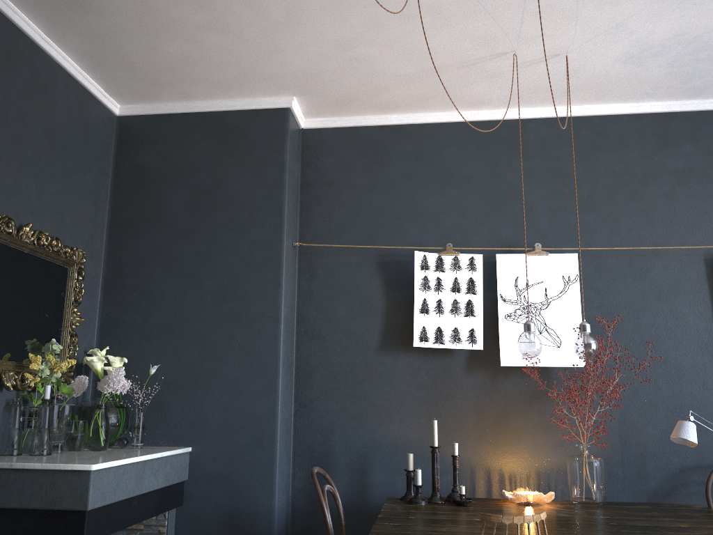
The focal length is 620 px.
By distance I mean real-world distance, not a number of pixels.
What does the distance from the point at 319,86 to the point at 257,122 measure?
442 millimetres

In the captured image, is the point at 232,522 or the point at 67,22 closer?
the point at 67,22

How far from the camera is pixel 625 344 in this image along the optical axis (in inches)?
137

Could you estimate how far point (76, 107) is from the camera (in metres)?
3.40

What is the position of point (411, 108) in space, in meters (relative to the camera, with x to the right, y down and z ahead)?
(0.34, -1.04, 3.81)

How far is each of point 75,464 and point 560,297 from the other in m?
2.57

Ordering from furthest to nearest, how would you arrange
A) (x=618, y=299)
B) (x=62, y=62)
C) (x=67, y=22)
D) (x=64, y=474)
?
(x=618, y=299) > (x=62, y=62) > (x=67, y=22) > (x=64, y=474)

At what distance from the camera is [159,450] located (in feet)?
10.3

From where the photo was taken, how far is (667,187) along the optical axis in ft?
11.9

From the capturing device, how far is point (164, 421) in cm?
341

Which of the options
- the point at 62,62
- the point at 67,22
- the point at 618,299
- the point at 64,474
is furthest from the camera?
the point at 618,299

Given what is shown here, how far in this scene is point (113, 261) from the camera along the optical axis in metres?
3.64

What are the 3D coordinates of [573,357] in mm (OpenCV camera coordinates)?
(1193, 438, 3395)

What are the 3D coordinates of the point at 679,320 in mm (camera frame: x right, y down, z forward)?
(1819, 240, 3473)

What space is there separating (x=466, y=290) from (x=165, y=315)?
1736 mm

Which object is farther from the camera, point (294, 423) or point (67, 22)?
point (294, 423)

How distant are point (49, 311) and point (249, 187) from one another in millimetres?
1267

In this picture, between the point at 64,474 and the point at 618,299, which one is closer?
the point at 64,474

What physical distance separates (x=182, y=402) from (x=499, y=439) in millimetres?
1779

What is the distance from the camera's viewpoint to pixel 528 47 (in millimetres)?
3152

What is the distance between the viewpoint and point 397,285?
12.2 ft

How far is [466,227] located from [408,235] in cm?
35

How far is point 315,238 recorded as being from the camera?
3.83 m
